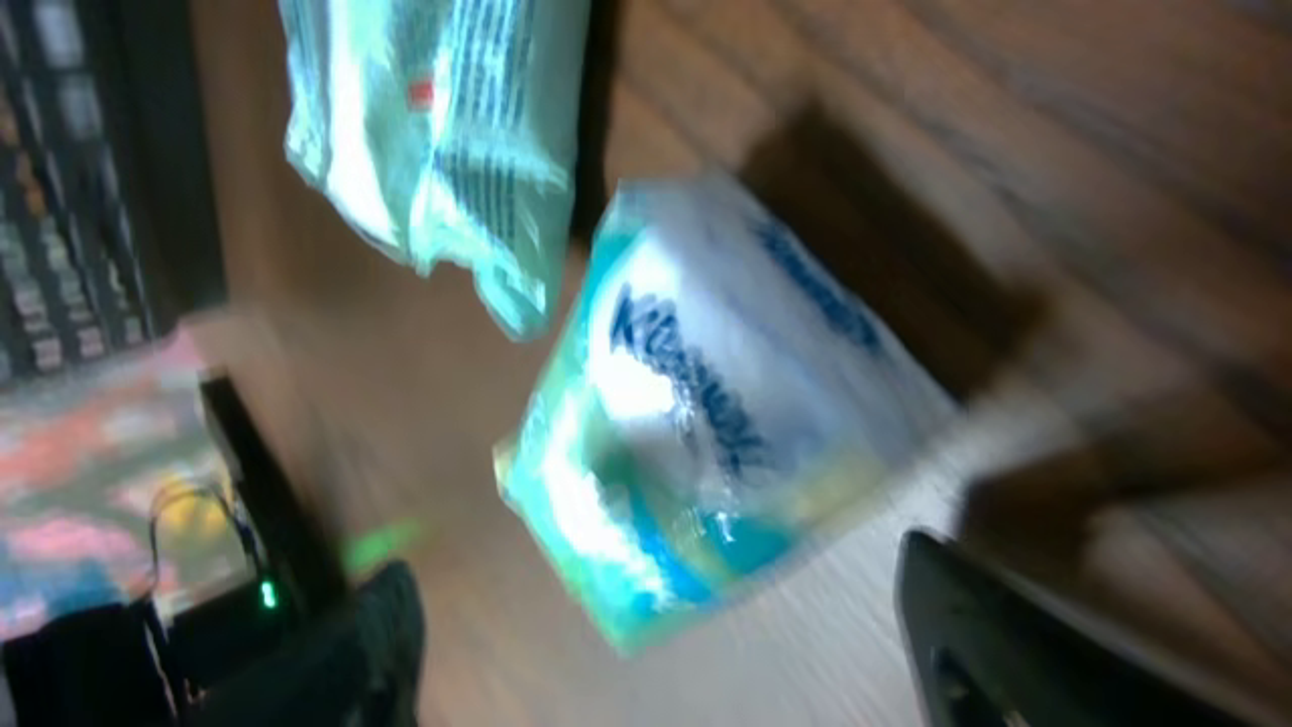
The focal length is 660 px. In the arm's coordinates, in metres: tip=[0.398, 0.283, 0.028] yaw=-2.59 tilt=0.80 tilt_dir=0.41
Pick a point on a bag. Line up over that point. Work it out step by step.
Bag: at (733, 404)
Spot straight below the gripper: (665, 583)
Error right in the picture ≈ 0.009 m
Error up in the picture ≈ 0.031 m
Picture right, in the arm's axes = (cos(yaw), sin(yaw)) = (cos(-2.59), sin(-2.59)) = (-0.852, -0.524)
Picture up, in the arm's axes = (-sin(yaw), cos(yaw)) = (0.524, -0.852)
Move = error right · picture right + error up · picture up = 0.009 · (-0.852, -0.524) + 0.031 · (0.524, -0.852) = (0.009, -0.031) m
Goal = tip + move = (0.398, 0.283) + (0.009, -0.031) = (0.407, 0.252) m
Length of the move = √(0.009² + (-0.031)²) = 0.032 m
Lined up already (within 0.02 m)? 0.032 ≥ 0.02, so no
